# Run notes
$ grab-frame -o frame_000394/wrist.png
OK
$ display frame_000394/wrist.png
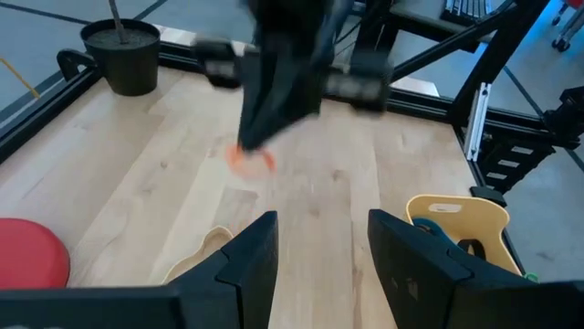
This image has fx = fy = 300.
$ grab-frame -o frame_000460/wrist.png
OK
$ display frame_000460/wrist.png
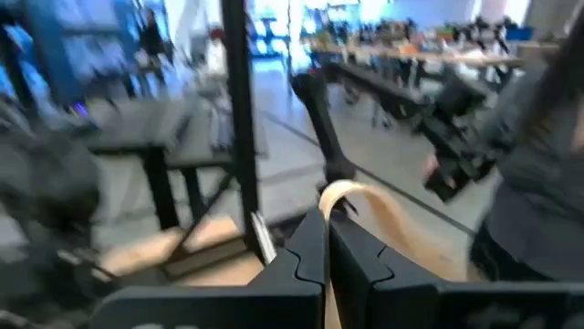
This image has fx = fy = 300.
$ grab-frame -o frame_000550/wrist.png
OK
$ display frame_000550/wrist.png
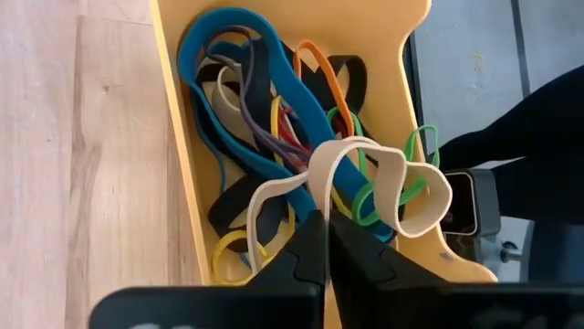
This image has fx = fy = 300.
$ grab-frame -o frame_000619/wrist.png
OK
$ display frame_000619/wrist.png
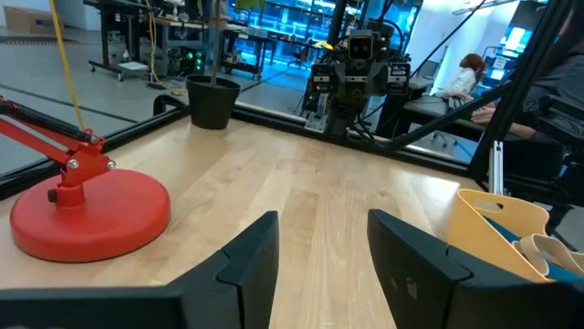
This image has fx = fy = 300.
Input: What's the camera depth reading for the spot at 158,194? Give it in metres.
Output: The spot at 158,194 lies at roughly 0.36 metres from the camera.
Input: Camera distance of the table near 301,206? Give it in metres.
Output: The range from the camera to the table near 301,206 is 0.45 metres.
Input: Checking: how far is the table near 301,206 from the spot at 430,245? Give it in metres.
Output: The table near 301,206 and the spot at 430,245 are 0.38 metres apart.
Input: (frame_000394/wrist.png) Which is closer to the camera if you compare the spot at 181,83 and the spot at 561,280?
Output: Checking the spot at 181,83 against the spot at 561,280, the one with less depth is the spot at 181,83.
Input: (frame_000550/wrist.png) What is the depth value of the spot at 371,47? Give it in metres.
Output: The spot at 371,47 lies at roughly 0.19 metres from the camera.
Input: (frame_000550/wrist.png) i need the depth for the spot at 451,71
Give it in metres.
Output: The distance from the camera to the spot at 451,71 comes out to 1.48 metres.
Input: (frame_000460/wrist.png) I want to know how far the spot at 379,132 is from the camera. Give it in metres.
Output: Along the camera's viewing axis, the spot at 379,132 is 3.88 metres out.
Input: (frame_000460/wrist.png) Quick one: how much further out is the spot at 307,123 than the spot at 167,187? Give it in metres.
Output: Seen from the camera, the spot at 307,123 lies further off than the spot at 167,187 by about 3.24 metres.
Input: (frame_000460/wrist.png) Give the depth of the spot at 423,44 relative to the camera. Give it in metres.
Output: Looking through the camera, the spot at 423,44 is about 3.57 metres away.
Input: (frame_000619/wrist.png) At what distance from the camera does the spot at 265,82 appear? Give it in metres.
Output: The distance between the lens and the spot at 265,82 is 4.63 metres.
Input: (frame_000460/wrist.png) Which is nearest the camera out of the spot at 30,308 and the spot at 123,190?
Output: Measured from the camera, the closer of the spot at 30,308 and the spot at 123,190 is the spot at 30,308.
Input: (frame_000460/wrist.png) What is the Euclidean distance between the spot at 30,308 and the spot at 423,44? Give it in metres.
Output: The distance from the spot at 30,308 to the spot at 423,44 is 4.11 metres.
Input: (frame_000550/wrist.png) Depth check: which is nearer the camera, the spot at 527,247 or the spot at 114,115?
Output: Checking the spot at 527,247 against the spot at 114,115, the one with less depth is the spot at 114,115.
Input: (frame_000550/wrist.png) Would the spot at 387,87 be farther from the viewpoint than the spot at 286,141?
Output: yep
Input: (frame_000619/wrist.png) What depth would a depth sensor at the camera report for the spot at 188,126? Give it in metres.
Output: Along the camera's viewing axis, the spot at 188,126 is 0.65 metres out.
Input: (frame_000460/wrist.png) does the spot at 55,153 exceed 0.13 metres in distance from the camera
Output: yep
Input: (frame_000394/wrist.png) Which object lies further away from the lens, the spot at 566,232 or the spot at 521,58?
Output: Measured from the camera, the farther of the spot at 566,232 and the spot at 521,58 is the spot at 521,58.
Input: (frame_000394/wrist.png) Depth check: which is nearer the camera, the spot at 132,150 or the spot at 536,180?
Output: Of the spot at 132,150 and the spot at 536,180, the lower depth value goes to the spot at 132,150.
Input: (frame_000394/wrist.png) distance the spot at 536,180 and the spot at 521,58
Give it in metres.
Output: The distance separating the spot at 536,180 and the spot at 521,58 is roughly 2.18 metres.
